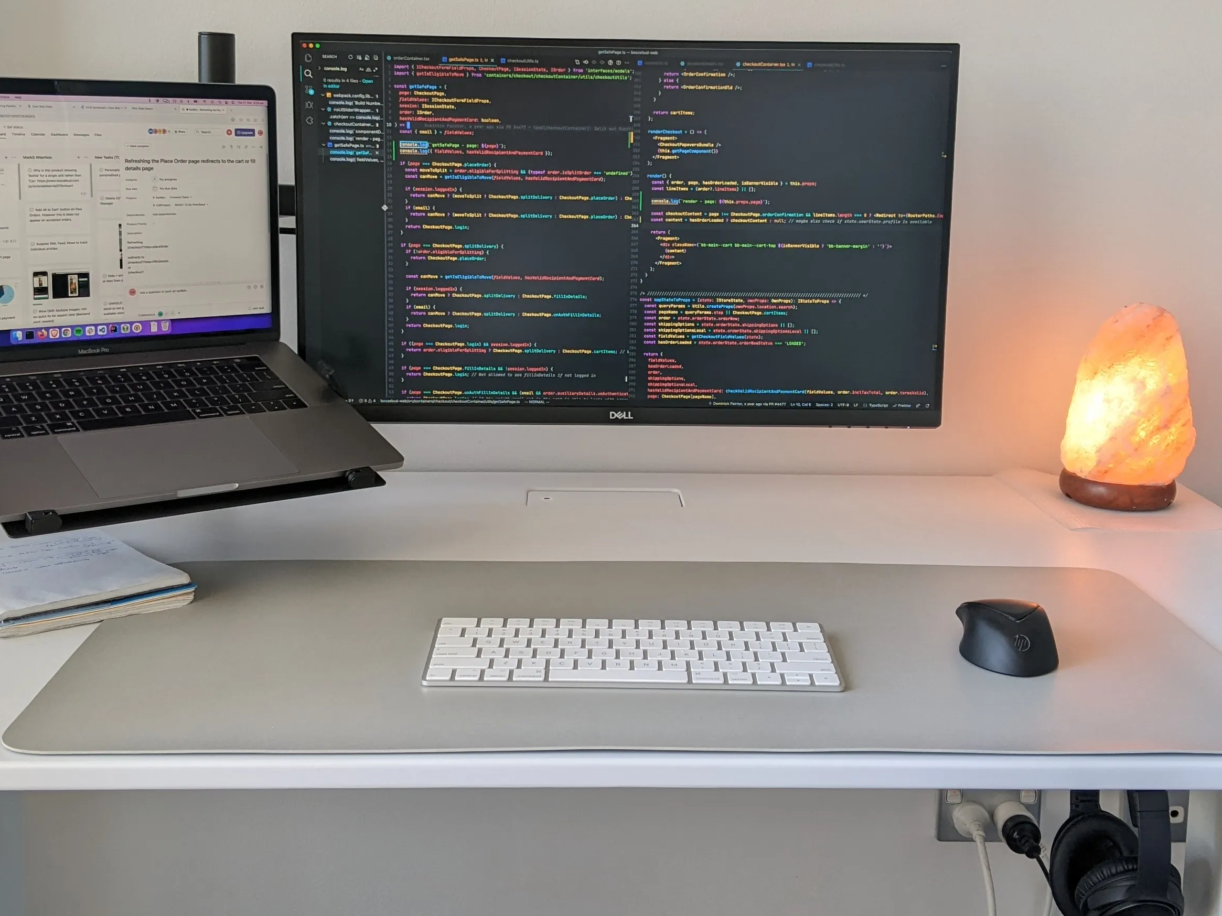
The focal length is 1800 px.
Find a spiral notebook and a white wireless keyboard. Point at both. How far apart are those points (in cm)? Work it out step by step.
Spiral notebook: at (52, 582), depth ≈ 132.5 cm
White wireless keyboard: at (630, 655), depth ≈ 122.3 cm
Difference in the image plane ≈ 42.5 cm
Depth difference = 132.5 - 122.3 = 10.2 cm
Straight-line distance = √(difference in the image plane² + depth difference²) = √(42.5² + 10.2²) = 43.7 cm
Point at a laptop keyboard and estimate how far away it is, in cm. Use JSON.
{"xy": [115, 399], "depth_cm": 143.6}
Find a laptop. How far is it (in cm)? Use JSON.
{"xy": [90, 294], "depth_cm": 147.0}
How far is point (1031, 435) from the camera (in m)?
1.799
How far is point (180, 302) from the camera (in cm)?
151.2
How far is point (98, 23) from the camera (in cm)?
170.7
